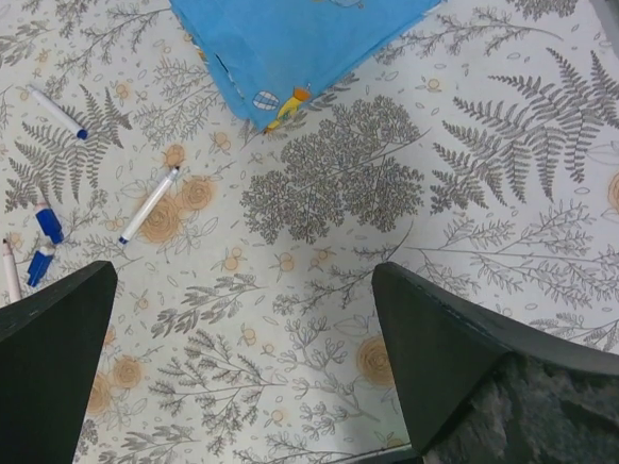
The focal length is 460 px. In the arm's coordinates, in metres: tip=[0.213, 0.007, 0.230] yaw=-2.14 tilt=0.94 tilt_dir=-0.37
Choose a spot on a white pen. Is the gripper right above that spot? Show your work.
White pen: at (170, 177)
Spot straight below the gripper: (320, 246)
Gap right in the image ~ -0.128 m
Gap up in the image ~ 0.058 m
Image right, in the arm's axes = (cos(yaw), sin(yaw)) = (cos(-2.14), sin(-2.14)) = (-0.539, -0.842)
Image up, in the arm's axes = (-sin(yaw), cos(yaw)) = (0.842, -0.539)
Move = gap right * image right + gap up * image up = -0.128 * (-0.539, -0.842) + 0.058 * (0.842, -0.539) = (0.118, 0.077) m
Goal = tip + move = (0.213, 0.007) + (0.118, 0.077) = (0.331, 0.084) m
Distance to move = sqrt(0.118**2 + 0.077**2) = 0.141 m
Lined up (within 0.02 m)? 0.141 >= 0.02, so no
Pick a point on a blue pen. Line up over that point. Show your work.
Blue pen: at (43, 259)
Spot straight below the gripper: (320, 246)
Gap right in the image ~ -0.253 m
Gap up in the image ~ -0.013 m
Image right, in the arm's axes = (cos(yaw), sin(yaw)) = (cos(-2.14), sin(-2.14)) = (-0.539, -0.842)
Image up, in the arm's axes = (-sin(yaw), cos(yaw)) = (0.842, -0.539)
Move = gap right * image right + gap up * image up = -0.253 * (-0.539, -0.842) + (-0.013) * (0.842, -0.539) = (0.125, 0.220) m
Goal = tip + move = (0.213, 0.007) + (0.125, 0.220) = (0.338, 0.227) m
Distance to move = sqrt(0.125**2 + 0.220**2) = 0.253 m
Lined up before the move (within 0.02 m)? 0.253 >= 0.02, so no
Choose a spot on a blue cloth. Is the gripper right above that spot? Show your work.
Blue cloth: at (289, 16)
Spot straight below the gripper: (320, 246)
Gap right in the image ~ -0.020 m
Gap up in the image ~ 0.182 m
Image right, in the arm's axes = (cos(yaw), sin(yaw)) = (cos(-2.14), sin(-2.14)) = (-0.539, -0.842)
Image up, in the arm's axes = (-sin(yaw), cos(yaw)) = (0.842, -0.539)
Move = gap right * image right + gap up * image up = -0.020 * (-0.539, -0.842) + 0.182 * (0.842, -0.539) = (0.164, -0.081) m
Goal = tip + move = (0.213, 0.007) + (0.164, -0.081) = (0.377, -0.074) m
Distance to move = sqrt(0.164**2 + (-0.081)**2) = 0.183 m
Lined up (within 0.02 m)? 0.183 >= 0.02, so no
